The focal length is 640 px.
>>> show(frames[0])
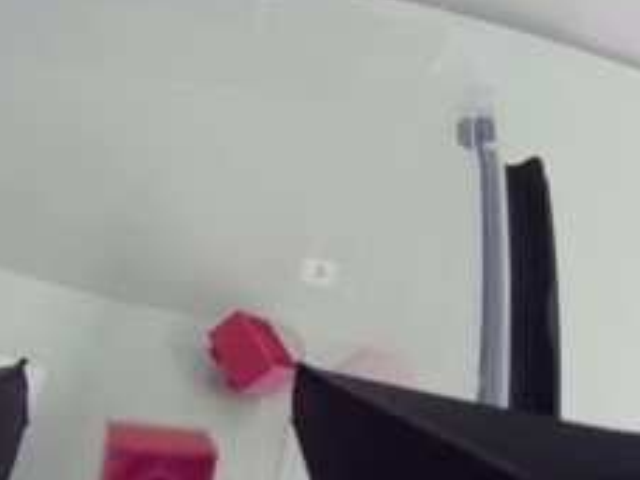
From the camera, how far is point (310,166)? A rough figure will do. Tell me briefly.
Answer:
It's roughly 23 centimetres from the lens.
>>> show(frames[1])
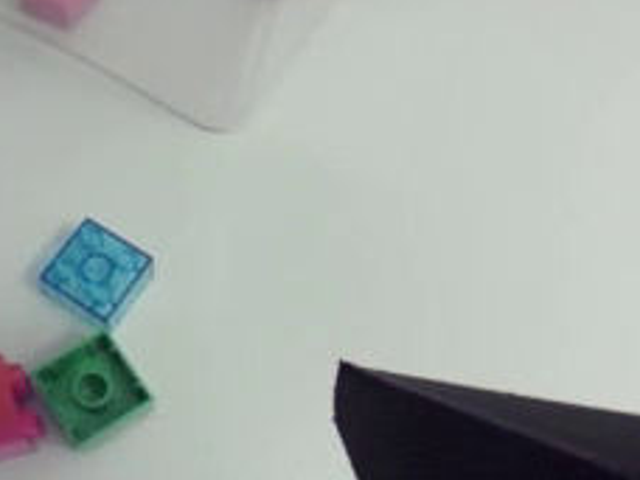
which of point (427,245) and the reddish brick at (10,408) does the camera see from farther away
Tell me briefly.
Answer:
The more distant is point (427,245).
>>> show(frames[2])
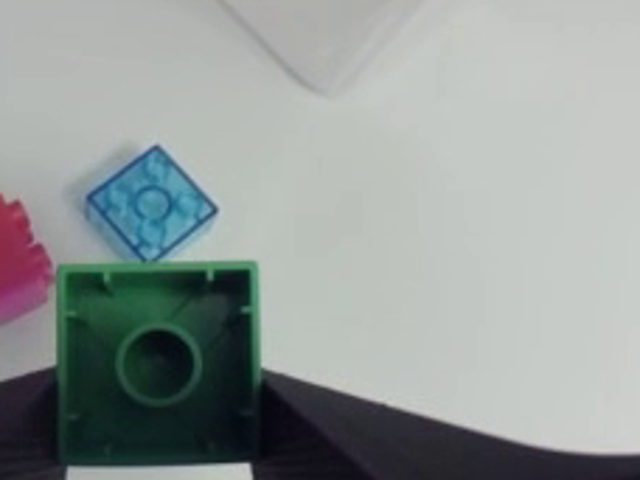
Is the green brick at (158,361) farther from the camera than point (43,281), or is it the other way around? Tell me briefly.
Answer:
Point (43,281) is more distant.
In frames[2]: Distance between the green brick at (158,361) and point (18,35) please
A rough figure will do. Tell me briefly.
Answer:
~18 centimetres
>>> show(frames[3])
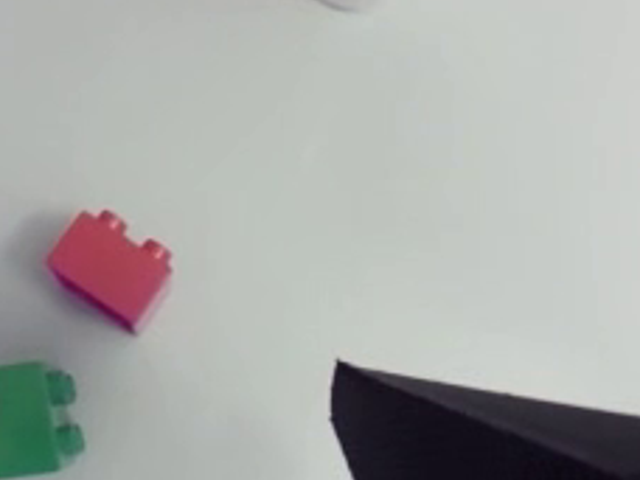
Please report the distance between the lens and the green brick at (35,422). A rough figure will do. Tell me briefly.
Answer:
Its depth is about 15 centimetres.
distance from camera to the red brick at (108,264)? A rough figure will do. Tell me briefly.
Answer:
That's 17 centimetres.
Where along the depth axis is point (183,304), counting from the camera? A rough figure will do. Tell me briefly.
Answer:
About 20 centimetres from the camera.
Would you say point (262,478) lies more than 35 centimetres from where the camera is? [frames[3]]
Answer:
no
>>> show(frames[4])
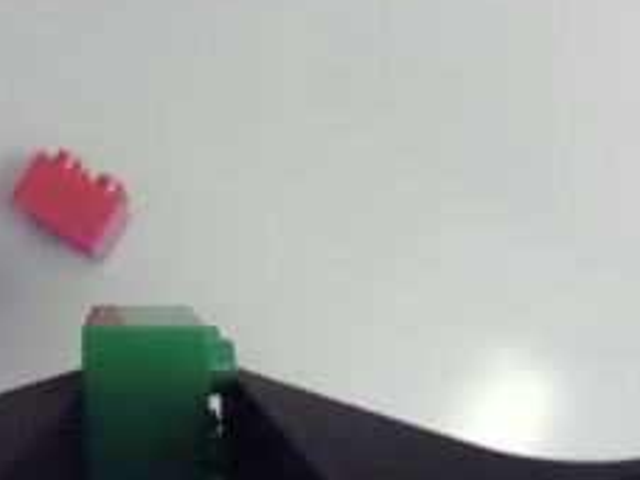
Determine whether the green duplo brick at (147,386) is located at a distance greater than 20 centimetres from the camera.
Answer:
no
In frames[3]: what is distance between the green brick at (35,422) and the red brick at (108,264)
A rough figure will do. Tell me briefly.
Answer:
Straight line: 5 centimetres.
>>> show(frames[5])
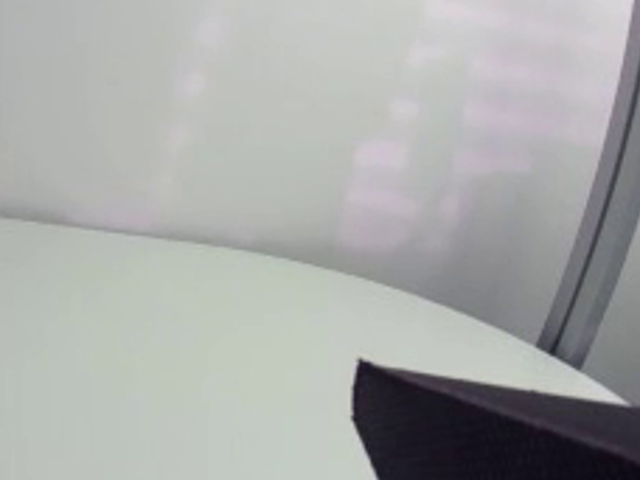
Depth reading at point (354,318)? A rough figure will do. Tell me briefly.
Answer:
Roughly 71 centimetres from the viewpoint.
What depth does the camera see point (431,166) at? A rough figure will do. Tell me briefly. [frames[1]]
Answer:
Around 30 centimetres.
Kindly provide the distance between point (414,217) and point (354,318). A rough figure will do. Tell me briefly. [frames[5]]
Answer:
It's about 25 centimetres.
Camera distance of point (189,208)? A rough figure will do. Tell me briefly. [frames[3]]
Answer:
21 centimetres, roughly.
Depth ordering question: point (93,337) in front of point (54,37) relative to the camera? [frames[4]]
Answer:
yes
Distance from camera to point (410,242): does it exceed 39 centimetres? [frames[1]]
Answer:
no
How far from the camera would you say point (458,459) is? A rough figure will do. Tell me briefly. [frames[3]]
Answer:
8 centimetres from the camera.
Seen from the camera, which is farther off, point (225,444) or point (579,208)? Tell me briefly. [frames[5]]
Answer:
Point (579,208) is the farther one.
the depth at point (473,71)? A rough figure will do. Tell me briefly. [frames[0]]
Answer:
About 18 centimetres.
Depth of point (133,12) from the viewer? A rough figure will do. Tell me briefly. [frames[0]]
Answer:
Approximately 19 centimetres.
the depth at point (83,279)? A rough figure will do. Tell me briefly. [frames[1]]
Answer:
Roughly 22 centimetres from the viewpoint.
